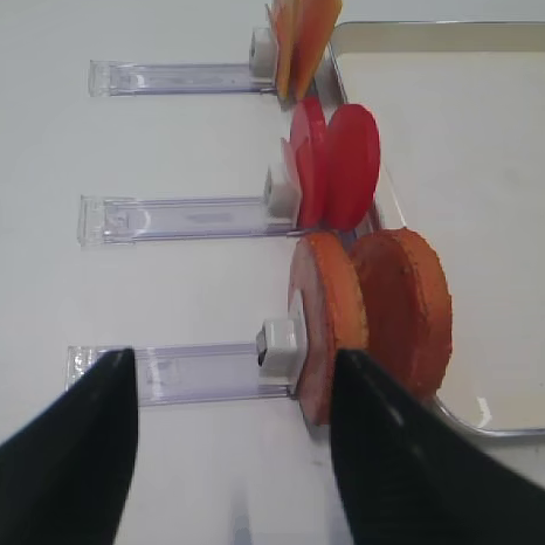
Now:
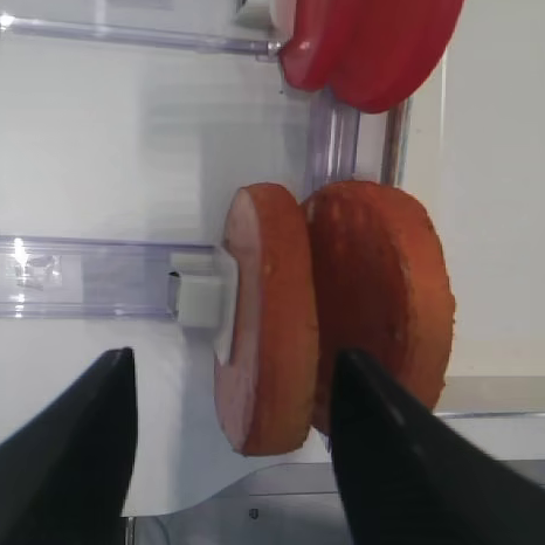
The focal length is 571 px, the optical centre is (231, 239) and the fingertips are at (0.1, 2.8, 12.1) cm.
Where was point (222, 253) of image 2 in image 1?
[291, 301]
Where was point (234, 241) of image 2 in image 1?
[298, 283]
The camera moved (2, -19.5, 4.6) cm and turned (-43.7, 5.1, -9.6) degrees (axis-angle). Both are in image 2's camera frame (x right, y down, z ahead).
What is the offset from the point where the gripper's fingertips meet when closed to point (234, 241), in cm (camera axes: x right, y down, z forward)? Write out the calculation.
Same point in image 1: (298, 283)
Lens distortion: small
With the camera's turn undone = (298, 283) rotated by (43.7, -5.1, 9.6) degrees = (290, -213)
Parallax in y = -213 − 241 = -454 px
Pixels from centre = -213 − 239 = -452 px
Depth = (focal length × move down − pixels from centre × move ahead) ÷ parallax = (571 × (-19.5) − (-452) × 4.6) ÷ (-454) = (-11134.5 − (-2079.2)) ÷ (-454) = -9055.3 ÷ (-454) = 19.9 cm
Right of the camera = (x − centre x) × depth ÷ focal length = (234 − 231) × 19.9 ÷ 571 = 0.1 cm
Down from the camera = (y − centre y) × depth ÷ focal length = (241 − 239) × 19.9 ÷ 571 = 0.1 cm
Offset = (right, down, depth) − fingertips = (0.1, 0.1, 19.9) − (0.1, 2.8, 12.1) = (0.0, -2.7, 7.8) cm
Between the fingers? no
